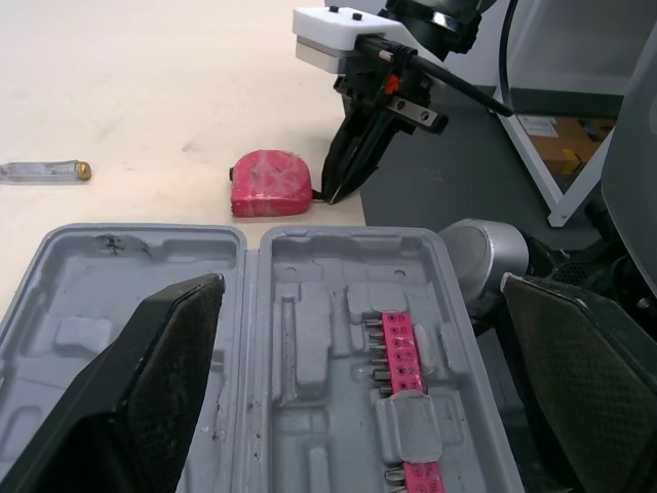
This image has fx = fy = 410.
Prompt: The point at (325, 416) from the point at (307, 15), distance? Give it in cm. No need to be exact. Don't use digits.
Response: Twenty-one centimetres.

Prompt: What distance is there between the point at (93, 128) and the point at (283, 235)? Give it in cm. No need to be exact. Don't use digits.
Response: Twenty-one centimetres.

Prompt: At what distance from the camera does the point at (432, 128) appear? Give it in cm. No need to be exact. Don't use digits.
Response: Twenty-four centimetres.

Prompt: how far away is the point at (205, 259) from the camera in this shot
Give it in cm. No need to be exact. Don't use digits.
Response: Twenty-six centimetres.

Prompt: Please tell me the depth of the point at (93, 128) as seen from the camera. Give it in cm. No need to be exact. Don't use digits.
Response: Thirty-four centimetres.

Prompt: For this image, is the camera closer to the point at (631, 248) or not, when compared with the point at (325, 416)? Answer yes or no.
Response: No.

